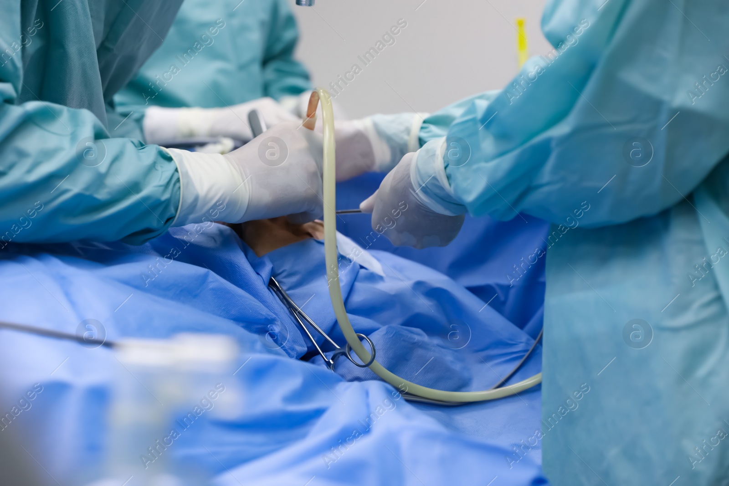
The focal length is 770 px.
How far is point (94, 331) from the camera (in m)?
0.682
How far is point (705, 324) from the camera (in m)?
0.602
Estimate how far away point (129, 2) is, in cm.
89.9
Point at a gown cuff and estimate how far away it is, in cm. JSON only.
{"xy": [434, 180], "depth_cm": 77.4}
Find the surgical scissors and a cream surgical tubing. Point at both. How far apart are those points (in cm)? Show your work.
Surgical scissors: at (319, 329), depth: about 83.6 cm
Cream surgical tubing: at (337, 287), depth: about 77.5 cm
Difference in the image plane: about 5.4 cm
Depth difference = 83.6 - 77.5 = 6.1 cm
Distance = sqrt(difference in the image plane^2 + depth difference^2) = sqrt(5.4^2 + 6.1^2) = 8.1 cm
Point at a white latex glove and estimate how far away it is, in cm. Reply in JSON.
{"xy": [254, 178], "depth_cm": 86.1}
